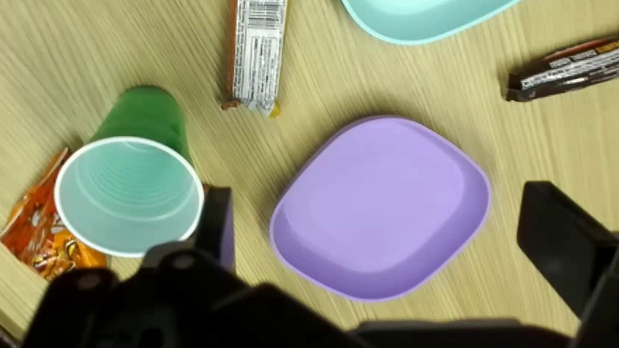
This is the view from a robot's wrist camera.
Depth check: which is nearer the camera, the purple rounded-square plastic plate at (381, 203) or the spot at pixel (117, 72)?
the spot at pixel (117, 72)
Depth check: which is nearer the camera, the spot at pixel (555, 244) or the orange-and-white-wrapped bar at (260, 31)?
the spot at pixel (555, 244)
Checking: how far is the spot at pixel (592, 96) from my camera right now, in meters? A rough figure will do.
approx. 0.50 m
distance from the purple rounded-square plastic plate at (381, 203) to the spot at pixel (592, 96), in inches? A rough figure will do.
approx. 8 in
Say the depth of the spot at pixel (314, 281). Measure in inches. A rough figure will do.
approx. 20 in
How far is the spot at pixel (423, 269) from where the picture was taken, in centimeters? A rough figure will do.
approx. 55 cm
